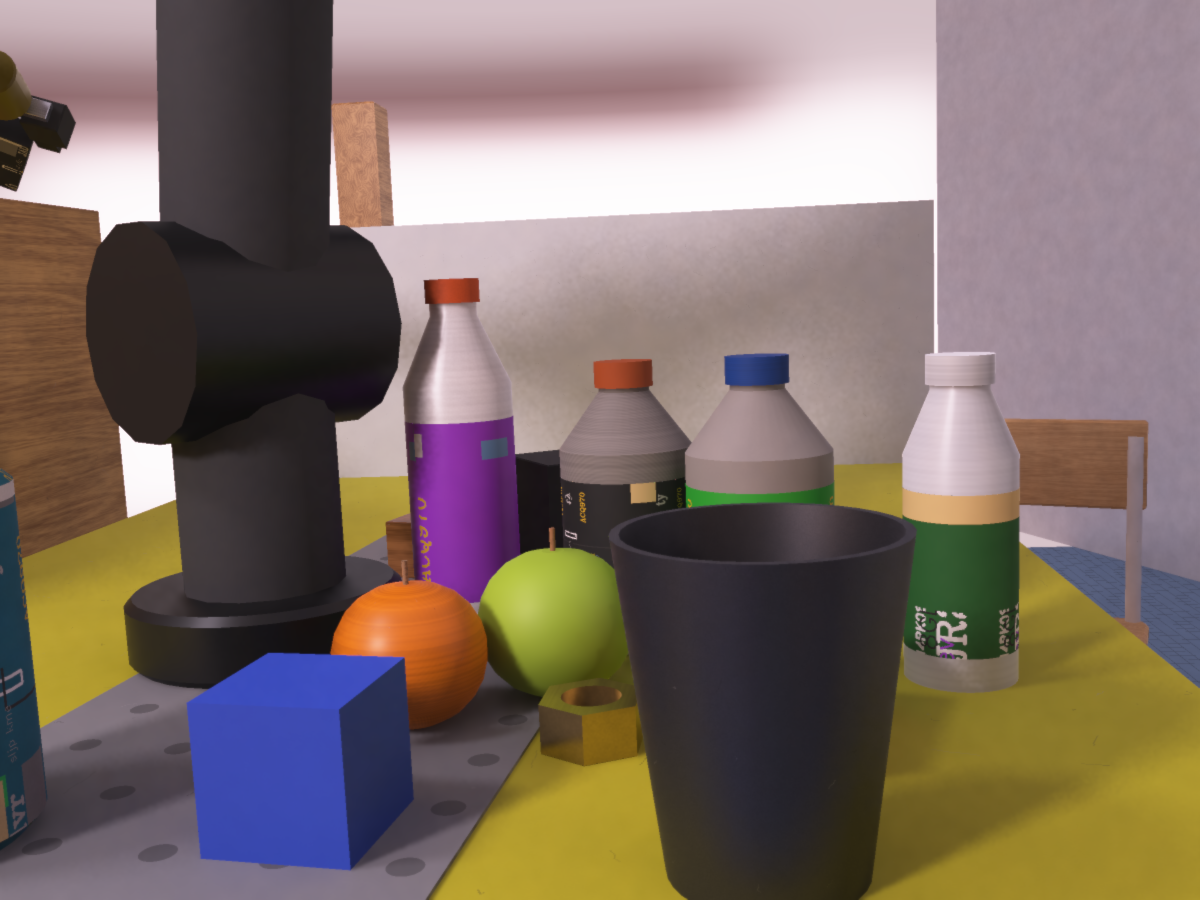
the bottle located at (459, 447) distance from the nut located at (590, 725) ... 21.8 centimeters
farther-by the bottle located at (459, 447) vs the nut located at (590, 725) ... 17.6 centimeters
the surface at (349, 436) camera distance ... 122.9 centimeters
